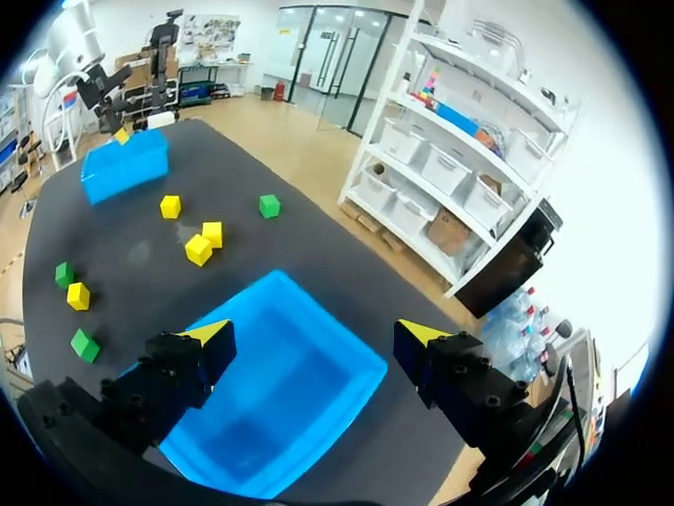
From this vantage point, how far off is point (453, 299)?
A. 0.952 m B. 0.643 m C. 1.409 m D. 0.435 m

C

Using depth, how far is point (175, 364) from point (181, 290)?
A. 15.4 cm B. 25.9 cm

B

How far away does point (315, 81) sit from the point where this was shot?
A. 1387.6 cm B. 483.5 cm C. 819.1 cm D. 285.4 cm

D

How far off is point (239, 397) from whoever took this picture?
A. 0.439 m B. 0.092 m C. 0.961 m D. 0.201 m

D

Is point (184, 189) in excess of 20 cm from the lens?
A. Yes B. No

A

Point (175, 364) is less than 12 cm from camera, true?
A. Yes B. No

A

